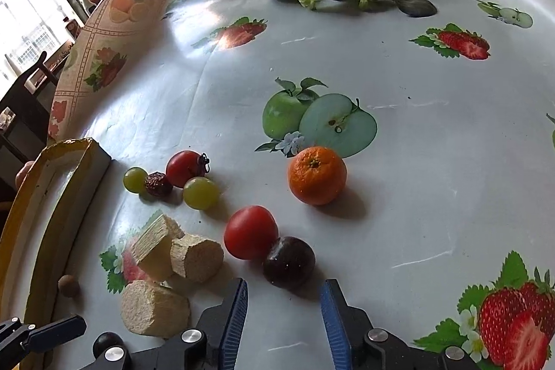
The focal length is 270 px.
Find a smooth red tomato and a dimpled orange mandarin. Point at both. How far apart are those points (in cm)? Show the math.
Smooth red tomato: pixel (251, 238), depth ≈ 14.4 cm
Dimpled orange mandarin: pixel (317, 174), depth ≈ 14.5 cm
Difference in the image plane ≈ 5.1 cm
Depth difference = 14.5 - 14.4 = 0.1 cm
Straight-line distance = √(difference in the image plane² + depth difference²) = √(5.1² + 0.1²) = 5.1 cm
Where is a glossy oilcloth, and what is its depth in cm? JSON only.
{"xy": [426, 201], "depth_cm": 14.1}
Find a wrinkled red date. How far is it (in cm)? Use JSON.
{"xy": [159, 184], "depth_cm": 19.7}
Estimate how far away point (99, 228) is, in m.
0.216
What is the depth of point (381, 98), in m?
0.182
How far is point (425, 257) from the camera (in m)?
0.127
